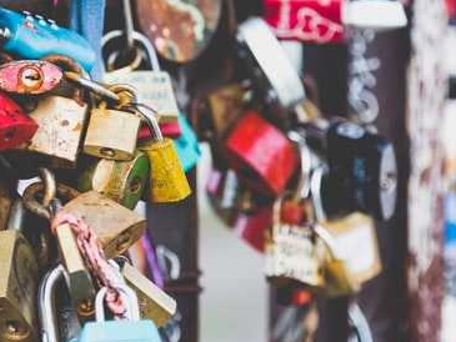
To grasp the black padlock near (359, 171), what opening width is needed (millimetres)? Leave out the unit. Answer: 41
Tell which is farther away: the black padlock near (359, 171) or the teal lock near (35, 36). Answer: black padlock
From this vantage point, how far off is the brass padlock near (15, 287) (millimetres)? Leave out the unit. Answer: 700
